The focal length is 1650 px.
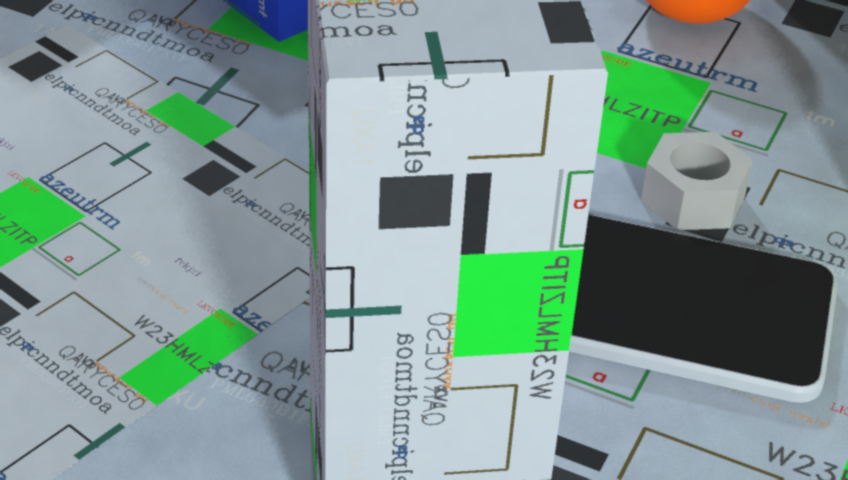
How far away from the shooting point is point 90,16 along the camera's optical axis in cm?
77.3

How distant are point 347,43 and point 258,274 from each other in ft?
0.776

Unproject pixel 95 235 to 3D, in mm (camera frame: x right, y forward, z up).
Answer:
(-131, 657, 2)

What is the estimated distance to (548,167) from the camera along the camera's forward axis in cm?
43.4

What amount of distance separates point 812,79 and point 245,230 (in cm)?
27.7

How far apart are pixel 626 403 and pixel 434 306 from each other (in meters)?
0.160

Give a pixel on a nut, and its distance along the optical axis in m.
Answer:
[696, 180], 0.666 m

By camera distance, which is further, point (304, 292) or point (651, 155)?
point (651, 155)

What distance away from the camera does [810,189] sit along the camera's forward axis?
0.698 m

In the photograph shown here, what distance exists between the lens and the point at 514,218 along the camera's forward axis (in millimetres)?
445

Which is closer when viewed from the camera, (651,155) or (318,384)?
(318,384)

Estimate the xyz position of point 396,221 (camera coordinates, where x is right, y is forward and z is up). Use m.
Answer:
(-0.007, 0.440, 0.005)

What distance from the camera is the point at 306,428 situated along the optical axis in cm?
58.4

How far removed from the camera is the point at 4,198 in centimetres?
67.1

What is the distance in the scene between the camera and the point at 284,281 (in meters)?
0.641

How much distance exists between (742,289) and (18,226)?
28.6 centimetres

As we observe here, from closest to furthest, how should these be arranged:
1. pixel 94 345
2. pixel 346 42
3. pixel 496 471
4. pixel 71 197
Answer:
pixel 346 42 → pixel 496 471 → pixel 94 345 → pixel 71 197

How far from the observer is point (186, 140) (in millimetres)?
705
